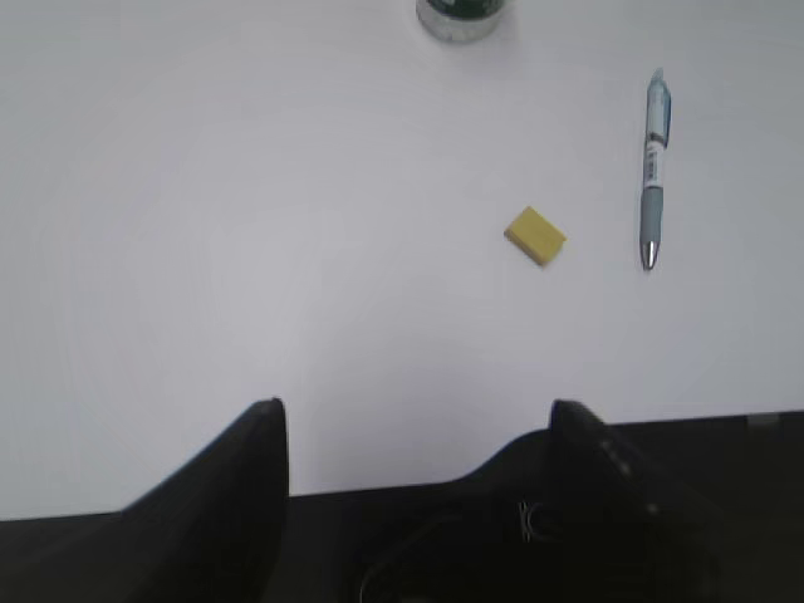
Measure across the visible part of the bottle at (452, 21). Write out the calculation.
Physical size ≈ 5.1 cm
Edge pixels: (421, 21), (498, 21)
Apparent size = 498 - 421 = 77 px
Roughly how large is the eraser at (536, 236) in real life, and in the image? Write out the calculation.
Physical size ≈ 3.2 cm
Edge pixels: (516, 219), (556, 253)
Apparent size = sqrt((556 - 516)^2 + (253 - 219)^2) = 52 px
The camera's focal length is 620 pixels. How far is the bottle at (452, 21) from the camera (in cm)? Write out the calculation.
Depth = focal length * physical size / apparent size = 620 * 5.1 / 77 = 41.1 cm
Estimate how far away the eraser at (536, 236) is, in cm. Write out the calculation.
Depth = focal length * physical size / apparent size = 620 * 3.2 / 52 = 38.2 cm
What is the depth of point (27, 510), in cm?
31.2
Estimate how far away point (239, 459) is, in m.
0.093
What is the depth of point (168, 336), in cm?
34.4
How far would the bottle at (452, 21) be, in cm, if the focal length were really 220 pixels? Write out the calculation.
Depth = focal length * physical size / apparent size = 220 * 5.1 / 77 = 14.6 cm
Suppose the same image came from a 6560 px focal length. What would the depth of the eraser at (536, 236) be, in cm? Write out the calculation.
Depth = focal length * physical size / apparent size = 6560 * 3.2 / 52 = 403.7 cm
